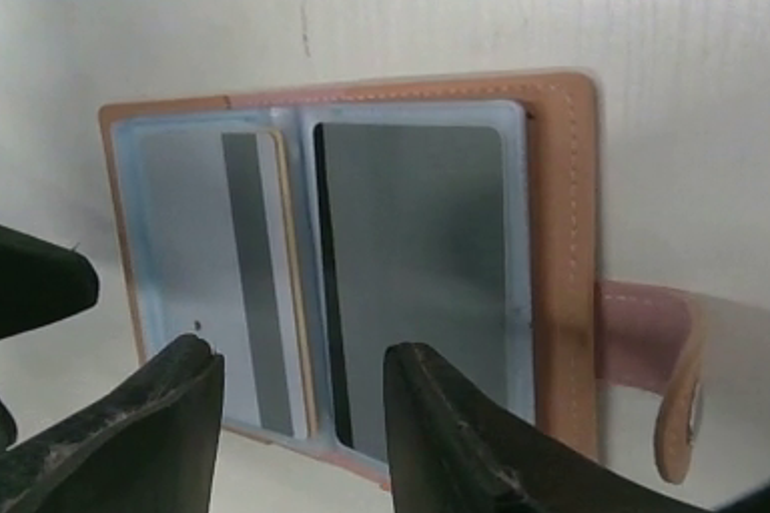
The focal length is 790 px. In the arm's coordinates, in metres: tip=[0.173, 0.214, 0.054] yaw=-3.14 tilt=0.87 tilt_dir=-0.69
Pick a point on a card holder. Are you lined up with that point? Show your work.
Card holder: at (628, 333)
Going straight down, the gripper lands at: (423, 289)
Gap right in the picture ≈ 0.044 m
Gap up in the picture ≈ 0.002 m
Picture right, in the arm's axes = (cos(yaw), sin(yaw)) = (cos(-3.14), sin(-3.14)) = (-1.000, -0.002)
Picture up, in the arm's axes = (-sin(yaw), cos(yaw)) = (0.002, -1.000)
Move = gap right · picture right + gap up · picture up = 0.044 · (-1.000, -0.002) + 0.002 · (0.002, -1.000) = (-0.044, -0.002) m
New position = tip + move = (0.173, 0.214) + (-0.044, -0.002) = (0.129, 0.212) m
Distance to move = √((-0.044)² + (-0.002)²) = 0.044 m
Lined up (within 0.02 m)? 0.044 ≥ 0.02, so no
